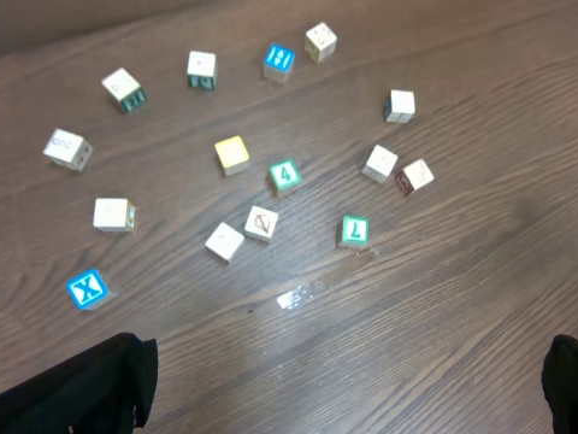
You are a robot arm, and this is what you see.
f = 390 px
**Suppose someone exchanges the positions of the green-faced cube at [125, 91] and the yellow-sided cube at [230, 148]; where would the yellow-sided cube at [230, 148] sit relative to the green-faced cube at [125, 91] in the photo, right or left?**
left

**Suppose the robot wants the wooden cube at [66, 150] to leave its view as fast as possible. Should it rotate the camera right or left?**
right

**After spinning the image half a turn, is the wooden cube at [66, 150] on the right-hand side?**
yes

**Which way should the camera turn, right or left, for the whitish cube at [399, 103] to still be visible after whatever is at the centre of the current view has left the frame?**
right

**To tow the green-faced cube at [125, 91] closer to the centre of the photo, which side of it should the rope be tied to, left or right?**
right

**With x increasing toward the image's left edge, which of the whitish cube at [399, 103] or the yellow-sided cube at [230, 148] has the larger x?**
the yellow-sided cube

